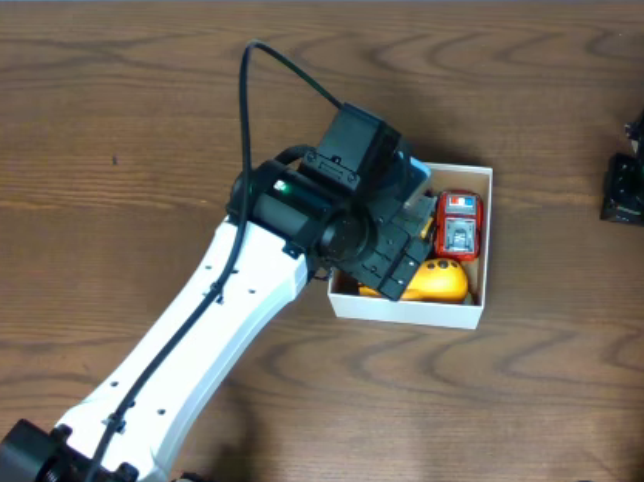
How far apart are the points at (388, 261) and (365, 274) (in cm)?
2.5
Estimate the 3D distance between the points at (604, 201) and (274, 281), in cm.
47.9
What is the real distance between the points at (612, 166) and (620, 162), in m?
0.009
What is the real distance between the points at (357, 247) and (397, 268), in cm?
7.3
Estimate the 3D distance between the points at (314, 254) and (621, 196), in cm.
44.5
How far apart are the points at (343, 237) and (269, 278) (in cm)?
8.0
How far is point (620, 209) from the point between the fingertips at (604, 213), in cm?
10.0
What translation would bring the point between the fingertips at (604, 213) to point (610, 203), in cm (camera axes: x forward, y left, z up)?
-9.9, 2.3, 0.7
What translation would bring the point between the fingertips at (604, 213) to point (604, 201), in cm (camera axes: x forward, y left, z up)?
-9.9, 2.9, 0.9
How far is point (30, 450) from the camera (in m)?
0.397
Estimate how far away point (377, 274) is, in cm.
66.3
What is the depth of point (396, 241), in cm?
66.1
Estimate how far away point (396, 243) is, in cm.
66.1
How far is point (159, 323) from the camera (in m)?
0.445
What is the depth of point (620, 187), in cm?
81.1
